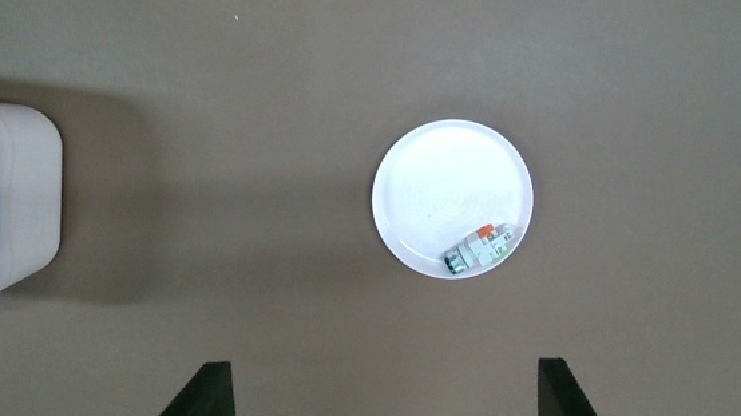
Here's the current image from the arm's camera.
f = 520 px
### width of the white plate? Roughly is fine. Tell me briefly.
The white plate is approximately 185mm in width.

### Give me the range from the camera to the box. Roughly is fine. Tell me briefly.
The range from the camera to the box is 523mm.

